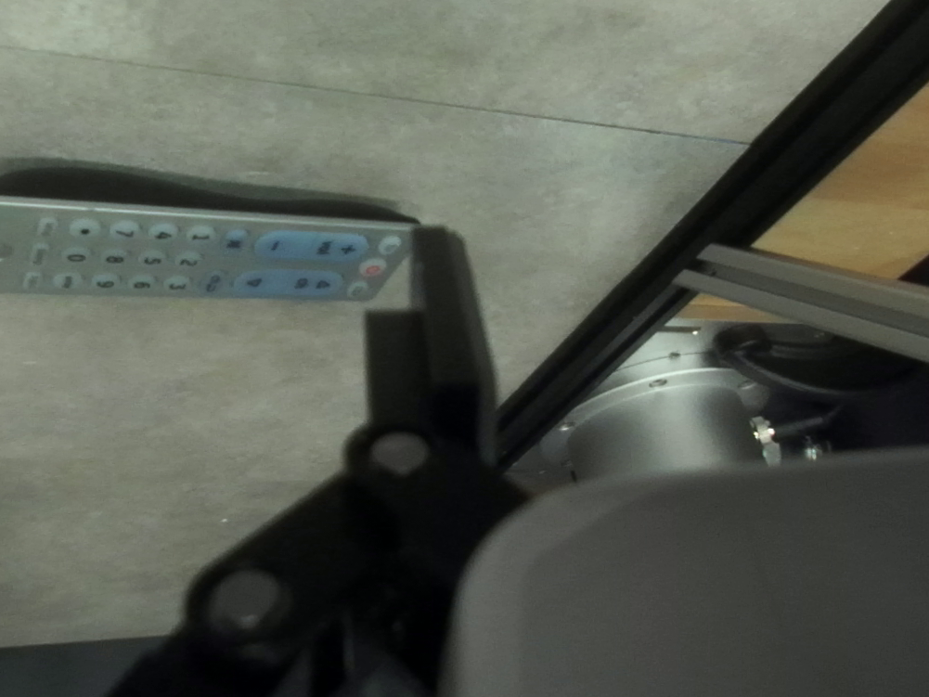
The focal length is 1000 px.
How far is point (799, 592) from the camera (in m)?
0.075
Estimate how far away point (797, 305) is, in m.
0.346
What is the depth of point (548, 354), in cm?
49.0
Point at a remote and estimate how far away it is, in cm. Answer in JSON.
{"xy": [70, 230], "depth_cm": 30.4}
